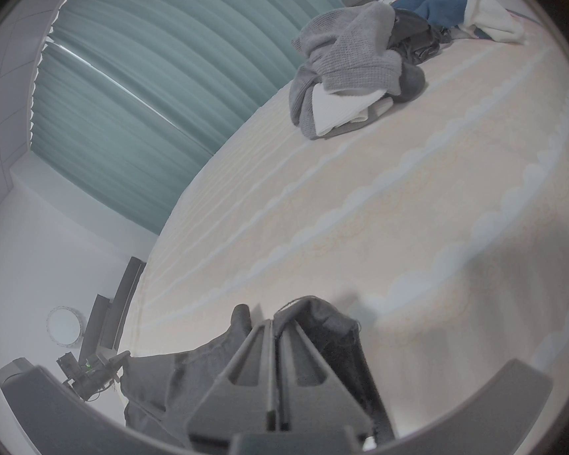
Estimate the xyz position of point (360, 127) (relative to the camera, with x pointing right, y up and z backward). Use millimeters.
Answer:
(89, 115, -175)

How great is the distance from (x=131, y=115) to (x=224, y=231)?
1.699 metres

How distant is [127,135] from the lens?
107.8cm

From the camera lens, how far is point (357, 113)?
0.523ft

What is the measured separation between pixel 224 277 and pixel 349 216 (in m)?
0.160

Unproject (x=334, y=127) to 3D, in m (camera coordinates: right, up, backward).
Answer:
(0.063, 0.123, -0.192)

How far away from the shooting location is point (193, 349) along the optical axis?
0.551 ft

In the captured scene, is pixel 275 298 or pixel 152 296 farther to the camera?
pixel 152 296

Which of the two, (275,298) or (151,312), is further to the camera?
(151,312)

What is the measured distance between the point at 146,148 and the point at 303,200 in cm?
181.6

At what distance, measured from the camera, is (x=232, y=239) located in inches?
9.31

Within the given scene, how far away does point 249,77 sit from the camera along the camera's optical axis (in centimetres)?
97.1

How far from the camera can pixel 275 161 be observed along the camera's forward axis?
0.276 meters

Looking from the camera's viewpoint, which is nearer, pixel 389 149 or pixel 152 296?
pixel 389 149

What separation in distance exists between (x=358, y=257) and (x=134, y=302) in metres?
1.003

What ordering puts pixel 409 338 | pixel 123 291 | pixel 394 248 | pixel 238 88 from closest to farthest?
pixel 409 338
pixel 394 248
pixel 238 88
pixel 123 291

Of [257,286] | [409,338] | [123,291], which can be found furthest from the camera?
[123,291]

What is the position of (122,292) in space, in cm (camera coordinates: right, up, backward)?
(-191.5, -76.5, -143.2)

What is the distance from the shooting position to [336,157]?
0.179 metres

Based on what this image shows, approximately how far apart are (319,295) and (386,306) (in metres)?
0.045

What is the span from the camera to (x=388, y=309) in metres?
0.083

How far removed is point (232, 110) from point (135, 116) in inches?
34.74

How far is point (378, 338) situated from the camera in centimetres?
7.7
